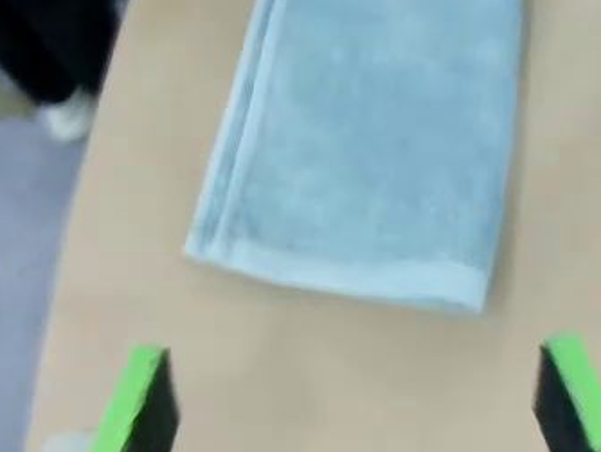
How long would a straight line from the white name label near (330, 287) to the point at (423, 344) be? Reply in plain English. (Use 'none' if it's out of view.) none
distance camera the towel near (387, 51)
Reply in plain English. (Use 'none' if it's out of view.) Around 15.4 inches.
